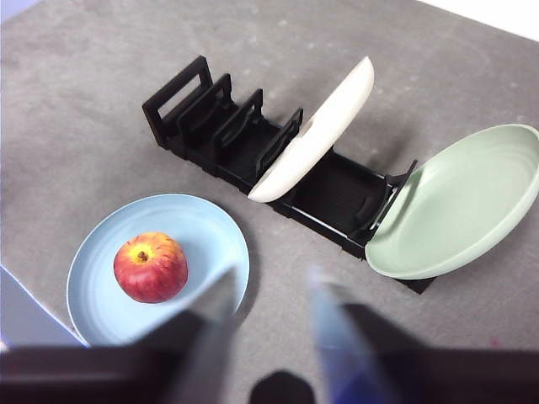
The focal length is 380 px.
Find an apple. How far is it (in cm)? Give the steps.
Pixel: (150, 267)
Edges: (135, 237), (167, 300)
Span in the image = √((167 - 135)² + (300 - 237)²) = 71 px
Real span ≈ 7.4 cm
Depth = focal length · real span / span in the image = 380 · 7.4 / 71 = 39.6 cm
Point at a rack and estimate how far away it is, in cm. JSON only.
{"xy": [223, 126], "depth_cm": 46.2}
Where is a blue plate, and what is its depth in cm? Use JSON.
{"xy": [211, 236], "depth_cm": 46.3}
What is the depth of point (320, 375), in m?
0.388
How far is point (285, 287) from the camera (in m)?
0.437
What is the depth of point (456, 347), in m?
0.399
